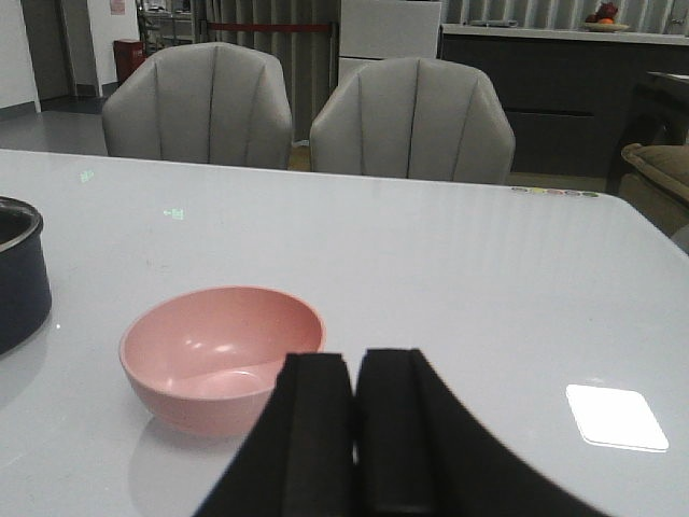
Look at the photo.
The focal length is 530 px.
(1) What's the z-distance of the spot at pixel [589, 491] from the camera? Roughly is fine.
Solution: About 33 cm
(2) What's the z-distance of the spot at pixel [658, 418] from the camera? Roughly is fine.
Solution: About 39 cm
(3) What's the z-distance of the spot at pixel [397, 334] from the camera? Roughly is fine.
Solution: About 48 cm
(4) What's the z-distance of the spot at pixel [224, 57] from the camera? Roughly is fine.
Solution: About 140 cm
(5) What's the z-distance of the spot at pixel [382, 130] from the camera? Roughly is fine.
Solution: About 133 cm
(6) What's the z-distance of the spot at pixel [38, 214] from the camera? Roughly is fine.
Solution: About 45 cm
